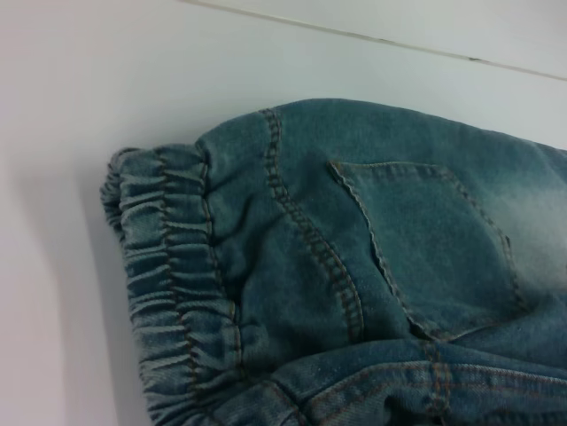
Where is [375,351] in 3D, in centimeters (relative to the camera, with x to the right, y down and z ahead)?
(4.4, 6.1, 24.4)

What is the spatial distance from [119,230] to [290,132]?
10.8 centimetres

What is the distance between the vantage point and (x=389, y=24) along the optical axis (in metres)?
0.443

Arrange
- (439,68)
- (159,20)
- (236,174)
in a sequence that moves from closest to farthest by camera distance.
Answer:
(236,174), (159,20), (439,68)

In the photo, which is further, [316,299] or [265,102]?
[265,102]

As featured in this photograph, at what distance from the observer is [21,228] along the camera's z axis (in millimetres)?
220

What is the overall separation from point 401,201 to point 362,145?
0.042 metres

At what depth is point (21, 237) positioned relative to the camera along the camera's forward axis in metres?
0.218

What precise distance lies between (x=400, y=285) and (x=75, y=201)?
16.9 cm

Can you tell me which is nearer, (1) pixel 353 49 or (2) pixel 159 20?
(2) pixel 159 20

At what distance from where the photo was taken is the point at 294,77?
1.142ft

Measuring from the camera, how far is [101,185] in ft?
0.804

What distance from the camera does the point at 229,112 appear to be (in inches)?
12.00

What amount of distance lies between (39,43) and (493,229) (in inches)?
11.38

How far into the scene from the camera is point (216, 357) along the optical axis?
22.0cm

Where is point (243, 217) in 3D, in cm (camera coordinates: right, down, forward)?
(-1.7, 0.1, 25.9)

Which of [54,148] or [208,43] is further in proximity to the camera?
[208,43]

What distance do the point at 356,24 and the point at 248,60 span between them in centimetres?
12.5

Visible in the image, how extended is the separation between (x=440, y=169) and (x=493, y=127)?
10.9 cm

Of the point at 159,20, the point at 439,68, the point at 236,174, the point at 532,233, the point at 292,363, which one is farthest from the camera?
the point at 439,68

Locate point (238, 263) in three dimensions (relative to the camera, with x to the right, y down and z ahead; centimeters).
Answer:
(-1.8, 2.1, 24.5)

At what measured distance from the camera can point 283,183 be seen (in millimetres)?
288

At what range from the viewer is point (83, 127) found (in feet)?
0.835
